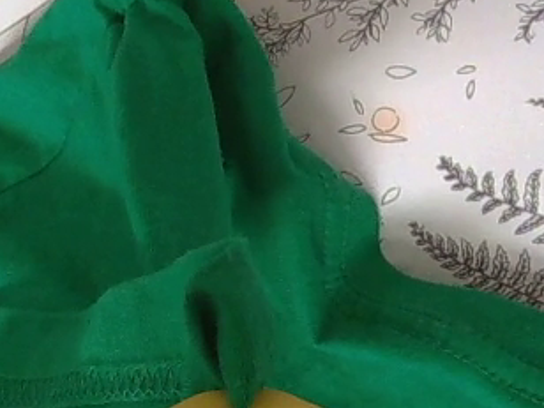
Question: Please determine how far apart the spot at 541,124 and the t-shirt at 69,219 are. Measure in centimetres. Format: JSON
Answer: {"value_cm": 13.8}

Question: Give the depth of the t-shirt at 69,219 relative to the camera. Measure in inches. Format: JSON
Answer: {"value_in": 8.2}

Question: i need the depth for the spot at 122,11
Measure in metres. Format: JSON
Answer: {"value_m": 0.195}

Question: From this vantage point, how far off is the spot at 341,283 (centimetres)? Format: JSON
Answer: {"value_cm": 18.8}

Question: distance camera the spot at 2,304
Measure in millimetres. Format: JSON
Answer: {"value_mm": 203}

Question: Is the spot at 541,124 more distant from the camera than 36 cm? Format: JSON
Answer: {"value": false}

